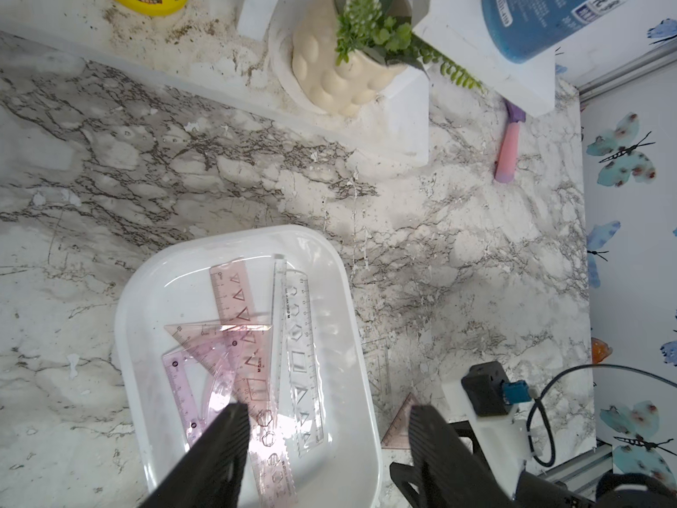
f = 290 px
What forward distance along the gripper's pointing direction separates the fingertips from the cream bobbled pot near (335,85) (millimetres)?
238 millimetres.
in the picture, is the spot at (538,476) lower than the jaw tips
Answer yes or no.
Yes.
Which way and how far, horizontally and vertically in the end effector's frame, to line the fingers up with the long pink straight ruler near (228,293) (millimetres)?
Left: 88 millimetres, down: 60 millimetres.
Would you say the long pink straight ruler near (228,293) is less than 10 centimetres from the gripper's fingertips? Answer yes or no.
No.
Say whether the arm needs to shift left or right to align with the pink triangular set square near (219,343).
Left.
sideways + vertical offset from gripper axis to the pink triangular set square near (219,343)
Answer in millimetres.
Left: 94 millimetres, down: 92 millimetres.
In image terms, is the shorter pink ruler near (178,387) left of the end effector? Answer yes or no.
Yes.
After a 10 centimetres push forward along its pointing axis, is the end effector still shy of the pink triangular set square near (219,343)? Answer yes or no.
Yes.
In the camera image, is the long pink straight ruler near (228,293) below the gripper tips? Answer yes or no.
No.
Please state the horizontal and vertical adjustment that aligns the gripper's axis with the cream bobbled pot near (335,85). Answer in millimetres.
Right: 7 millimetres, up: 95 millimetres.
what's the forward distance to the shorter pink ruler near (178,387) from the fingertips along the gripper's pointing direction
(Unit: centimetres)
10.2 centimetres.
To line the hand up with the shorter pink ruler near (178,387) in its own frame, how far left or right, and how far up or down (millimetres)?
Left: 121 millimetres, down: 110 millimetres.
